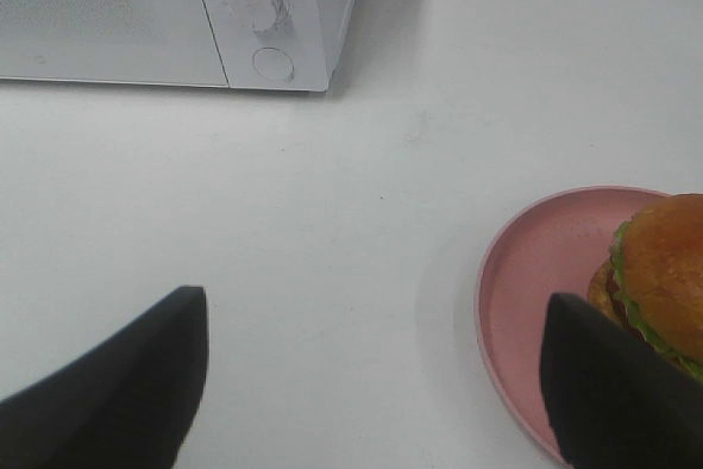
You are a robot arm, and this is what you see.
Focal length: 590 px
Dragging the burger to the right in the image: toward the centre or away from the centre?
away from the centre
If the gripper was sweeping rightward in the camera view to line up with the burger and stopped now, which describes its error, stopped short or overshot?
stopped short
